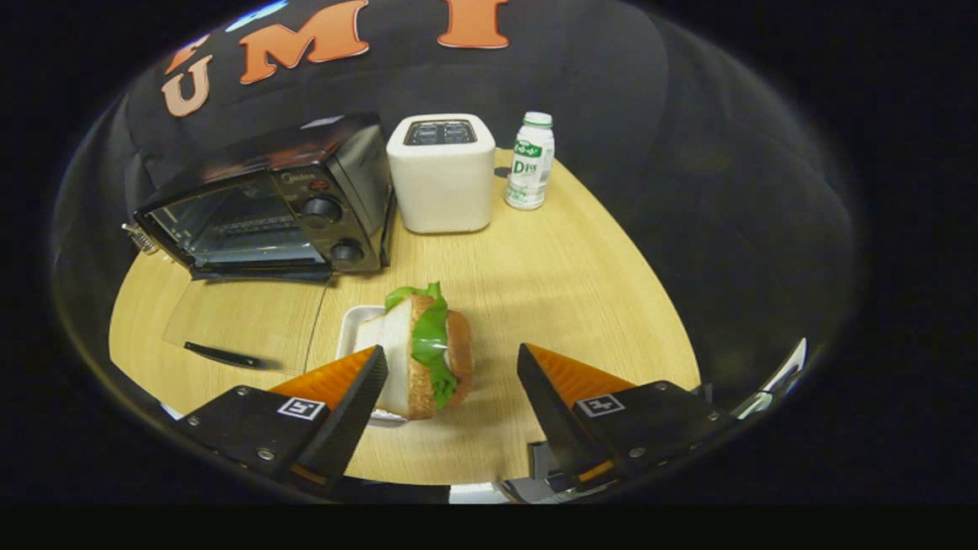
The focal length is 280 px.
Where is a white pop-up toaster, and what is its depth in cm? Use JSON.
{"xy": [442, 174], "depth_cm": 29.5}
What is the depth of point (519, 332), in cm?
27.5
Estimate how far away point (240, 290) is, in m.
0.33
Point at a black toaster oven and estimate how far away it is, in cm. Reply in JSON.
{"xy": [285, 195], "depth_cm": 21.2}
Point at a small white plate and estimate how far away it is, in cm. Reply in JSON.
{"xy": [352, 324], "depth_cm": 24.3}
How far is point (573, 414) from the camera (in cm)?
7.2
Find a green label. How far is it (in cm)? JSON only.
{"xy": [529, 149], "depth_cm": 33.5}
